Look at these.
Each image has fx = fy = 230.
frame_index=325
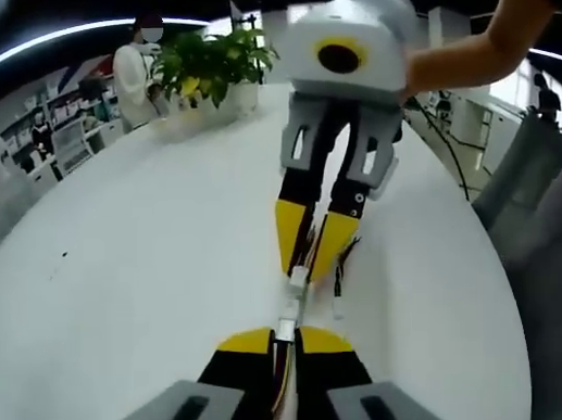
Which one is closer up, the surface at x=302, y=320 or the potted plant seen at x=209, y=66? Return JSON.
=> {"result": "surface at x=302, y=320"}
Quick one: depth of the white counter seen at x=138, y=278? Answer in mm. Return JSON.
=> {"result_mm": 203}
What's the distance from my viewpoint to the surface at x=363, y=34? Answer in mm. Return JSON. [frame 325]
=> {"result_mm": 87}
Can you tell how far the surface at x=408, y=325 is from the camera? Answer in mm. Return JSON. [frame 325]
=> {"result_mm": 141}
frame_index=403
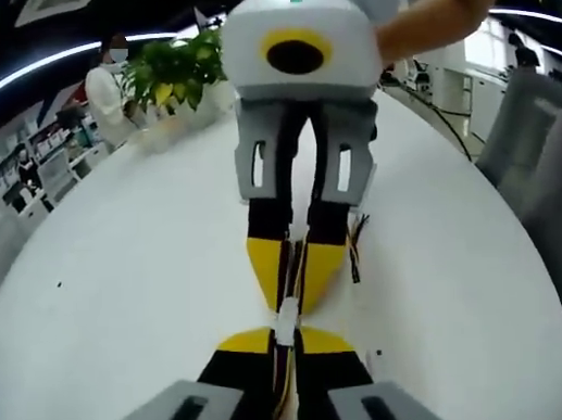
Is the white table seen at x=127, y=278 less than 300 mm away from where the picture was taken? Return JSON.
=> {"result": true}
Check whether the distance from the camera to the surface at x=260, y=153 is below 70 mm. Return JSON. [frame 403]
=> {"result": false}
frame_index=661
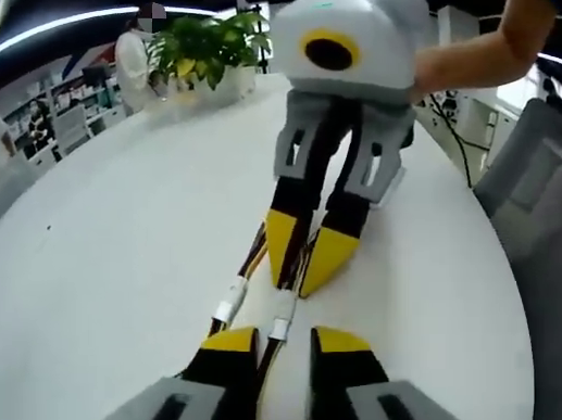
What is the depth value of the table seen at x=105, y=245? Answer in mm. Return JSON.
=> {"result_mm": 189}
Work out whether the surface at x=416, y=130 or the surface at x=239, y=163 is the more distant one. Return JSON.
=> {"result": "surface at x=416, y=130"}
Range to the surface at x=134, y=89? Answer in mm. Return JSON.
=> {"result_mm": 1067}
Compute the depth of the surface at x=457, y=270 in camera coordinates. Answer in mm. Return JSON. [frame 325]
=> {"result_mm": 171}
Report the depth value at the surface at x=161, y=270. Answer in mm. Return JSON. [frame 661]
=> {"result_mm": 164}
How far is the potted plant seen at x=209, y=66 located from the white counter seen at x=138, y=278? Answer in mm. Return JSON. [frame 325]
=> {"result_mm": 551}
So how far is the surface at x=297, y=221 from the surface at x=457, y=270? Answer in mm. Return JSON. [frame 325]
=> {"result_mm": 172}
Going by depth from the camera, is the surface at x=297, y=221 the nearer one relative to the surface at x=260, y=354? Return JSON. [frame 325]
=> {"result": false}
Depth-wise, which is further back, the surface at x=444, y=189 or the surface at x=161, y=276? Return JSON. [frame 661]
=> {"result": "surface at x=444, y=189"}
